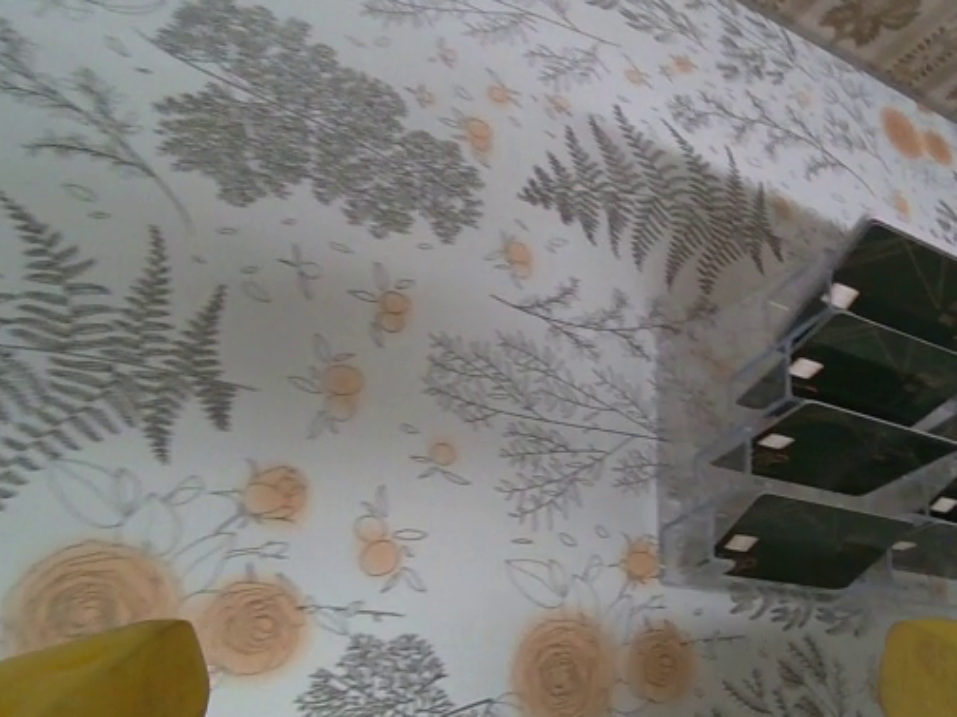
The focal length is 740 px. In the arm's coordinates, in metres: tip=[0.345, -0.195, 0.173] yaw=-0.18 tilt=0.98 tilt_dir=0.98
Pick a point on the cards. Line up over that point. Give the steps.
Cards: at (902, 406)
Where the gripper would land: (297, 681)
Gap right in the image ≈ 0.205 m
Gap up in the image ≈ 0.100 m
Image right, in the arm's axes = (cos(yaw), sin(yaw)) = (cos(-0.18), sin(-0.18)) = (0.984, -0.179)
Image up, in the arm's axes = (-sin(yaw), cos(yaw)) = (0.179, 0.984)
Move = gap right × image right + gap up × image up = 0.205 × (0.984, -0.179) + 0.100 × (0.179, 0.984) = (0.220, 0.062) m
Target = tip + move = (0.345, -0.195) + (0.220, 0.062) = (0.565, -0.133) m
Distance to move = √(0.220² + 0.062²) = 0.229 m
Lined up before moving (within 0.02 m)? 0.229 ≥ 0.02, so no
